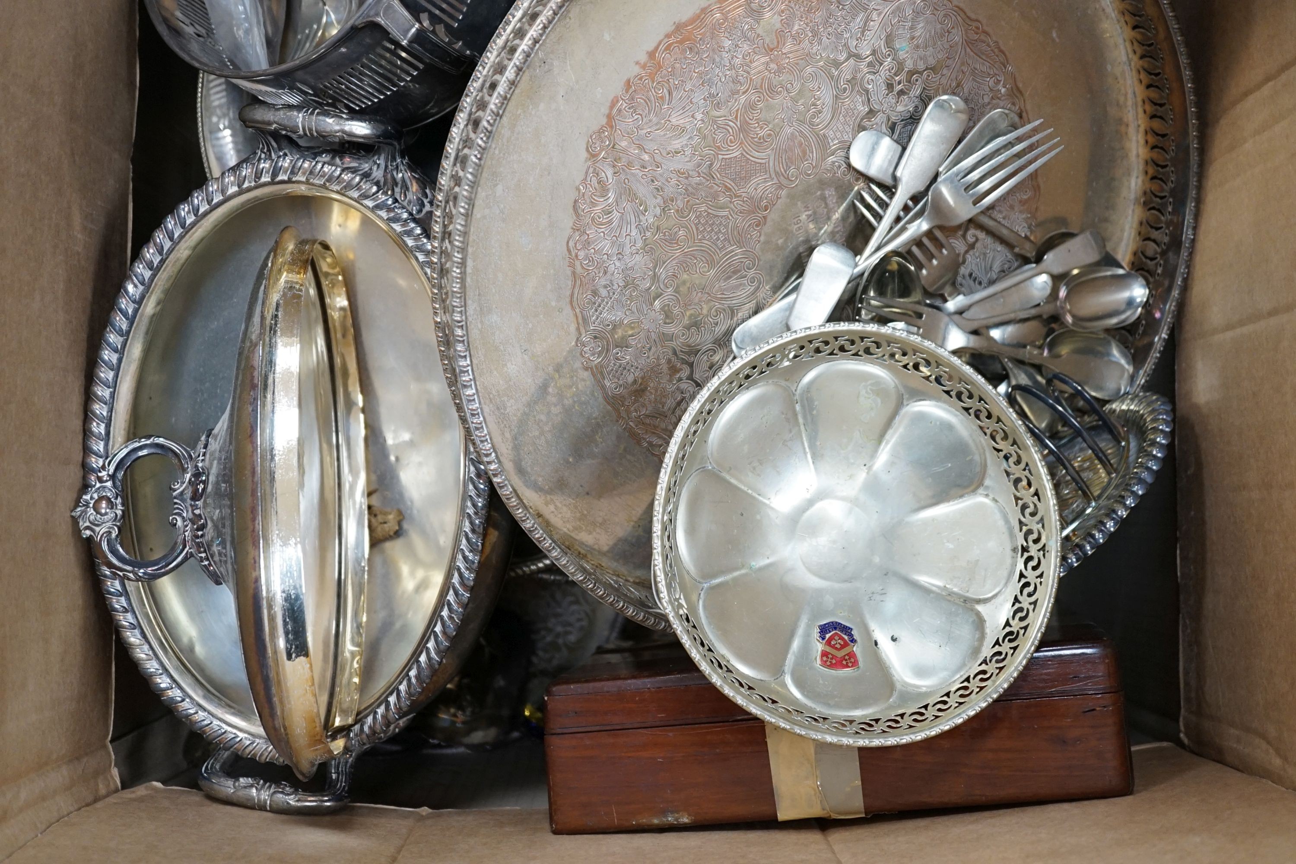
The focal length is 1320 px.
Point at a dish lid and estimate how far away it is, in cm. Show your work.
Position in the image: (297, 500)
Opposite edges: (293, 228), (305, 772)
Apparent span = sqrt((305 - 293)^2 + (772 - 228)^2) = 544 px
Physical span: about 25.3 cm
Distance from the camera = focal length * physical span / apparent span = 1320 * 25.3 / 544 = 61.4 cm
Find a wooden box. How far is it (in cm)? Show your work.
Position in the image: (721, 749)
Opposite edges: (550, 754), (1125, 733)
Apparent span = sqrt((1125 - 550)^2 + (754 - 733)^2) = 575 px
Physical span: about 28.2 cm
Distance from the camera = focal length * physical span / apparent span = 1320 * 28.2 / 575 = 64.7 cm
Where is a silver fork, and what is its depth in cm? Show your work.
Position in the image: (941, 210)
Opposite edges: (788, 322), (1050, 130)
Apparent span = sqrt((1050 - 788)^2 + (322 - 130)^2) = 325 px
Physical span: about 16.2 cm
Distance from the camera = focal length * physical span / apparent span = 1320 * 16.2 / 325 = 65.8 cm
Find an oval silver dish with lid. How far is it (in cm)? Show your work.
Position in the image: (401, 464)
Opposite edges: (261, 106), (312, 811)
Apparent span = sqrt((312 - 261)^2 + (811 - 106)^2) = 707 px
Physical span: about 40.0 cm
Distance from the camera = focal length * physical span / apparent span = 1320 * 40.0 / 707 = 74.7 cm
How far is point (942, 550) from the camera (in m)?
0.620
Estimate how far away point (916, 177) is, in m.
0.661
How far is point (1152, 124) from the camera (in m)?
0.686
